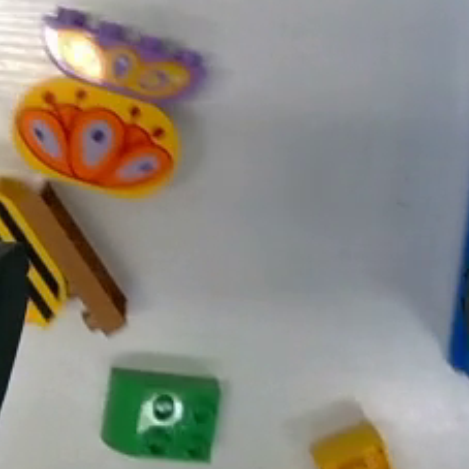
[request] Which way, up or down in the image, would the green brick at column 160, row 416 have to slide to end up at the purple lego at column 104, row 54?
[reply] up
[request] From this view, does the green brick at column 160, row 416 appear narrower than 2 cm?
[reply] no
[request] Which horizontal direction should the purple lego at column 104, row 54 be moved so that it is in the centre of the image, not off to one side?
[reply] right
